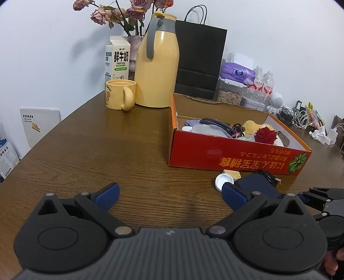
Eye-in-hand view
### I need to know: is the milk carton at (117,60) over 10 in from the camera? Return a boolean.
true

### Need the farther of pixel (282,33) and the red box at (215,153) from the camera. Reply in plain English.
Between the red box at (215,153) and pixel (282,33), the one that lies farther from the camera is pixel (282,33).

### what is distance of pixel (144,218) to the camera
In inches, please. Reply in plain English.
The estimated depth of pixel (144,218) from the camera is 7.2 in.

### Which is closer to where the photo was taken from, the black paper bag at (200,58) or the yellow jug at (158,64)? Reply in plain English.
Of the yellow jug at (158,64) and the black paper bag at (200,58), the one nearer the lens is the yellow jug.

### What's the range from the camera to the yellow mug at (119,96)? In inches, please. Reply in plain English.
In camera coordinates, the yellow mug at (119,96) has a depth of 17.0 in.

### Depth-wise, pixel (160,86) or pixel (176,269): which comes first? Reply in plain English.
Looking at pixel (160,86) and pixel (176,269), the camera sits closer to pixel (176,269).

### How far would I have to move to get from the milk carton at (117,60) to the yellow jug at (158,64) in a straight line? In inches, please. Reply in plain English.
Measured point to point, the milk carton at (117,60) and the yellow jug at (158,64) are 6.8 in apart.

